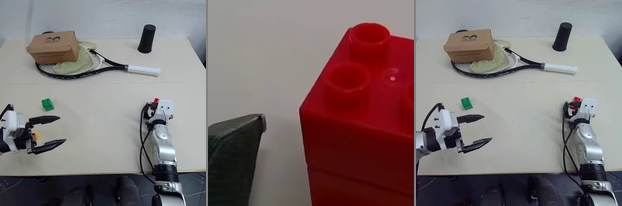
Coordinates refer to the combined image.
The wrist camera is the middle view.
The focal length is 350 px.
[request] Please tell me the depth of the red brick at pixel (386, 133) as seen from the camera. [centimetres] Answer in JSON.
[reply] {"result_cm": 6.7}
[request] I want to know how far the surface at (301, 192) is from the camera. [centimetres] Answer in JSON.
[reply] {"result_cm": 9.9}
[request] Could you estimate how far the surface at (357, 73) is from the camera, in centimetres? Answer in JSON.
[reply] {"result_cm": 7.5}
